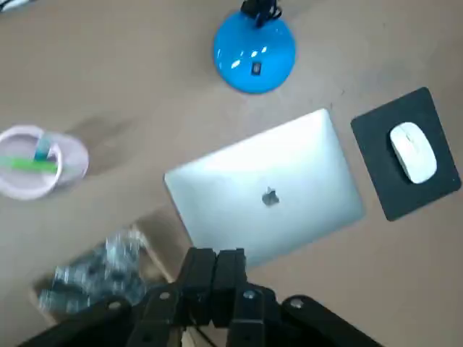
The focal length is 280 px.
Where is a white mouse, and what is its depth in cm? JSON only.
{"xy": [414, 151], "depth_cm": 49.2}
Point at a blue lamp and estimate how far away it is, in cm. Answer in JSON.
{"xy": [255, 45], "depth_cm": 46.8}
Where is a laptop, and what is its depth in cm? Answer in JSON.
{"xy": [273, 191], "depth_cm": 49.2}
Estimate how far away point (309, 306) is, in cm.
9.6
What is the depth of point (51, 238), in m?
0.465
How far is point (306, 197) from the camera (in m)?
0.499
